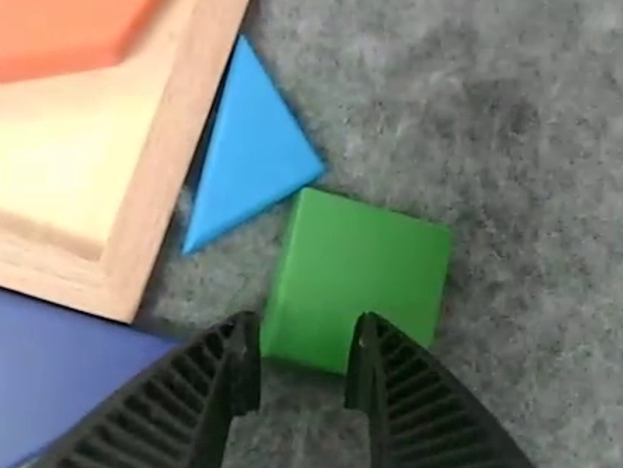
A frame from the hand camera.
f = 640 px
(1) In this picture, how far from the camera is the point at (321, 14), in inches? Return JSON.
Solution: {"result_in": 5.8}
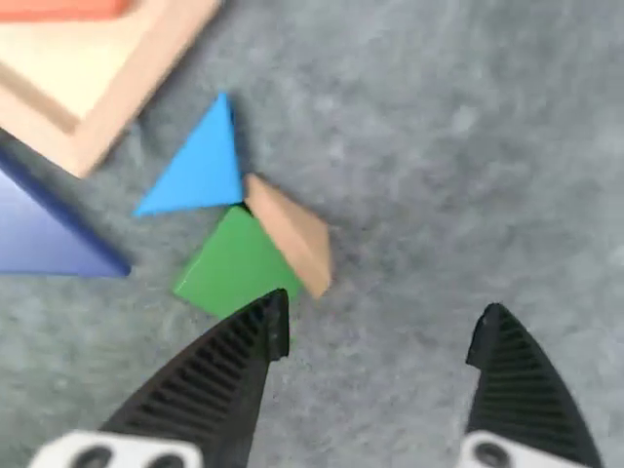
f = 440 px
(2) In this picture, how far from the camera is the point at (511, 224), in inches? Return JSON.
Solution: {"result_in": 7.1}
